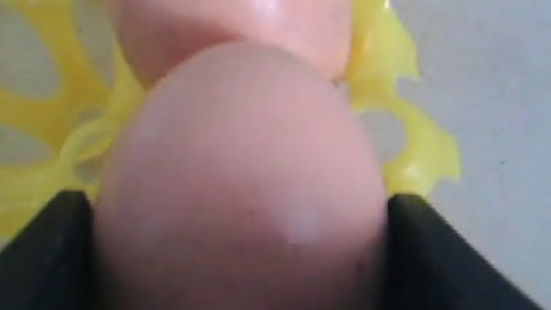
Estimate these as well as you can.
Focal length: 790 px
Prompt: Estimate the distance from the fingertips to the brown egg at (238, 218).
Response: 0.031 metres

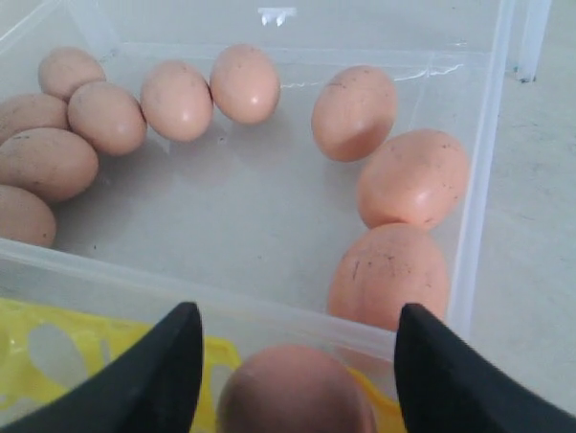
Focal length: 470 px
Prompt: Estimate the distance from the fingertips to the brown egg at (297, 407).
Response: 0.017 metres

